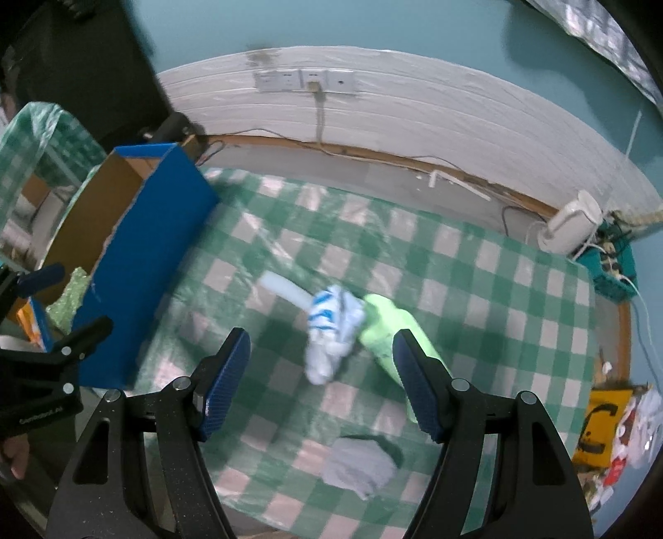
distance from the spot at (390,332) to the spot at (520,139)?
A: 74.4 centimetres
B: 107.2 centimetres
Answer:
A
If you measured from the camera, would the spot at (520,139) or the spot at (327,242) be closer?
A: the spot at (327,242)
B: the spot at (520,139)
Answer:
A
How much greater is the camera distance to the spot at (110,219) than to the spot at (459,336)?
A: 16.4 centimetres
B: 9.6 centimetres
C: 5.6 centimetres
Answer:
B
